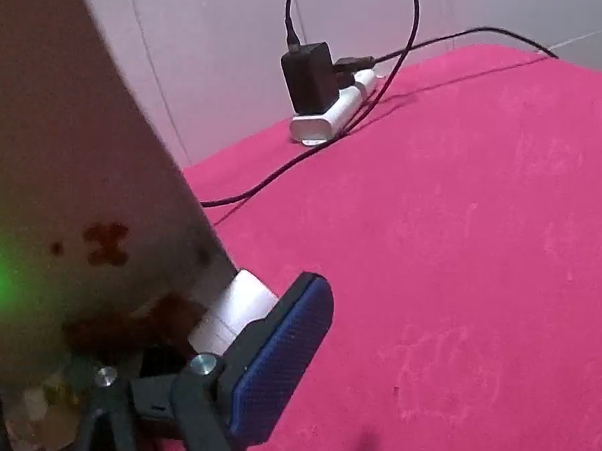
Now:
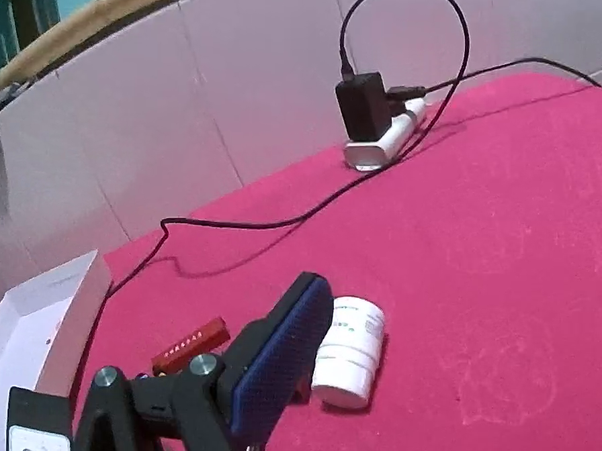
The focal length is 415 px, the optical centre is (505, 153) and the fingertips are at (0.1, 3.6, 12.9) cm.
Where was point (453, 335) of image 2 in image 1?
[396, 321]
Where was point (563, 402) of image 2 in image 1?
[509, 394]
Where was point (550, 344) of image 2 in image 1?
[497, 331]
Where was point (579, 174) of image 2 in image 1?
[533, 150]
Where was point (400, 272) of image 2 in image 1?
[343, 253]
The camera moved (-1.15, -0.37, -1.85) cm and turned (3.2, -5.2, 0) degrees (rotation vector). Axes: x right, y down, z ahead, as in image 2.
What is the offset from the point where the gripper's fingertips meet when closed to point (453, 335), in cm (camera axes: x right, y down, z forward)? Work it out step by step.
In image 1: (396, 321)
Lens distortion: too large to triangulate
Depth ≈ 23.1 cm
Right of the camera ≈ -3.1 cm
Down from the camera ≈ 11.0 cm
Offset = (right, down, depth) − fingertips = (-3.1, 11.0, 23.1) − (0.1, 3.6, 12.9) = (-3.2, 7.4, 10.2) cm
Between the fingers? no
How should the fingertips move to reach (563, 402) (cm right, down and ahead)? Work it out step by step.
In image 1: (509, 394)
Lens distortion: too large to triangulate
Depth ≈ 18.1 cm
Right of the camera ≈ 2.9 cm
Down from the camera ≈ 12.6 cm
Offset = (right, down, depth) − fingertips = (2.9, 12.6, 18.1) − (0.1, 3.6, 12.9) = (2.8, 9.0, 5.2) cm
Between the fingers? no
